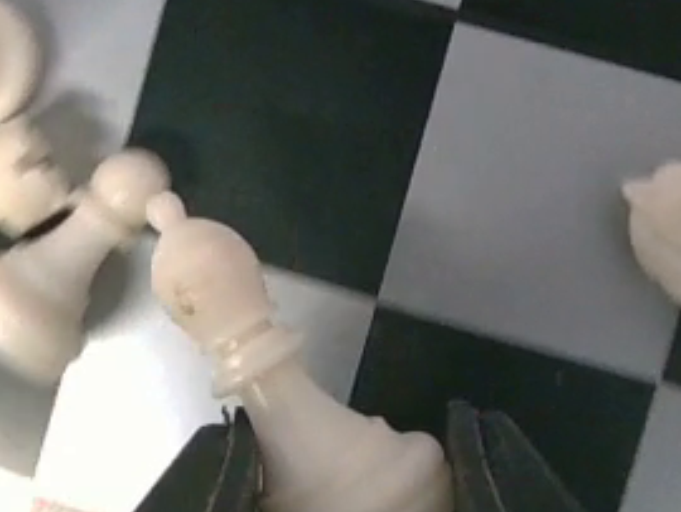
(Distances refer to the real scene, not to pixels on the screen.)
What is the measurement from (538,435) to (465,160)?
31 mm

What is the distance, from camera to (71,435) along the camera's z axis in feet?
0.374

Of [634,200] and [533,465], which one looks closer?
[533,465]

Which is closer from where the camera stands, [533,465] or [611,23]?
[533,465]

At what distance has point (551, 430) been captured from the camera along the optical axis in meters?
0.111

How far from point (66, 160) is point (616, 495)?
0.070 metres

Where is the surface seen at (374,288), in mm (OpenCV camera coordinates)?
(4, 3, 109)

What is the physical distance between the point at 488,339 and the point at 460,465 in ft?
0.086

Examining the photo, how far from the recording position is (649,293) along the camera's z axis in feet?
0.354

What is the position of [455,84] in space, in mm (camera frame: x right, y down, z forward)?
(12, -19, 106)

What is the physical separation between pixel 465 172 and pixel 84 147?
4.2 centimetres

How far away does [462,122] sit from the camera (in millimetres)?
106

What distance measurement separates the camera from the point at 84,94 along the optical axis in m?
0.108

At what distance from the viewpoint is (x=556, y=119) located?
10.6cm

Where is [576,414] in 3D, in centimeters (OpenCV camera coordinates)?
(2.5, 1.7, 11.0)

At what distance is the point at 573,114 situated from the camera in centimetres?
10.5

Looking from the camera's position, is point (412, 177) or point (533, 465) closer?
point (533, 465)

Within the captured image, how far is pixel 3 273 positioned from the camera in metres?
0.100

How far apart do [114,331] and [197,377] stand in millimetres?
11

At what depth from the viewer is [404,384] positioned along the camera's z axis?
11.1 centimetres
